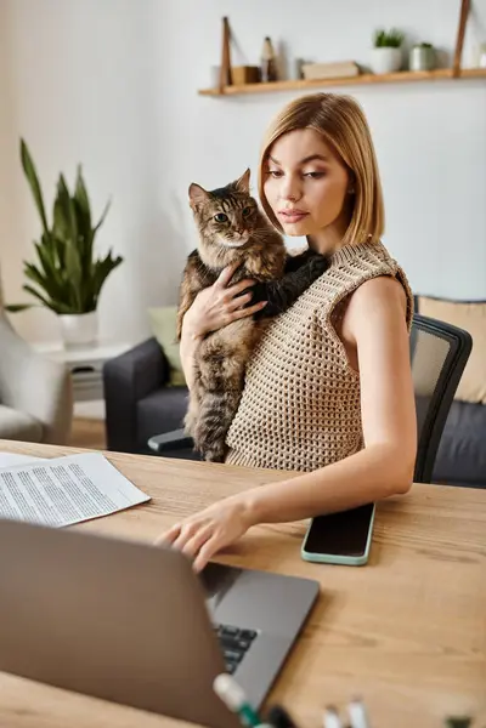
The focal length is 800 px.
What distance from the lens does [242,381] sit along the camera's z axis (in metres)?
1.49

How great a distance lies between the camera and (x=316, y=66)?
10.5 feet

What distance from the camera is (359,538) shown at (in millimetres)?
1035

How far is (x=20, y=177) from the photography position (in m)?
3.85

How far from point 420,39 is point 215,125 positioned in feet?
3.08

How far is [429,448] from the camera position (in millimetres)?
1580

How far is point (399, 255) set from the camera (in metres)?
3.46

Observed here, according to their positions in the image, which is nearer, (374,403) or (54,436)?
(374,403)

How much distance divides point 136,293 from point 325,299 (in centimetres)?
265

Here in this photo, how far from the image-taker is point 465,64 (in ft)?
10.3

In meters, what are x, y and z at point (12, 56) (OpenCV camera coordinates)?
(-1.07, -1.43, 3.71)

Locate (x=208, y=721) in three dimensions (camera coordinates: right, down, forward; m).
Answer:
(-0.03, 0.32, 0.72)

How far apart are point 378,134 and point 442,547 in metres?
2.64

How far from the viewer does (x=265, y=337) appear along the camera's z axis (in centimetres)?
144

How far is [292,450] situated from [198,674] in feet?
2.33

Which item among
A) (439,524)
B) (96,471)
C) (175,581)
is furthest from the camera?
(96,471)

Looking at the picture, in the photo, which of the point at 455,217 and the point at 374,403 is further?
the point at 455,217

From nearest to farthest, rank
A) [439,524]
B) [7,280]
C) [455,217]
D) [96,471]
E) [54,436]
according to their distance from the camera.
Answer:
[439,524]
[96,471]
[54,436]
[455,217]
[7,280]

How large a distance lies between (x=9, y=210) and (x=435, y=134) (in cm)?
204

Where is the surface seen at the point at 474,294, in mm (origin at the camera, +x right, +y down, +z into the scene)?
(980, -296, 3391)

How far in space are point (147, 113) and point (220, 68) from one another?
42cm

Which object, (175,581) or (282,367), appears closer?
(175,581)

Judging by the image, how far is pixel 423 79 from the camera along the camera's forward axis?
3158 mm
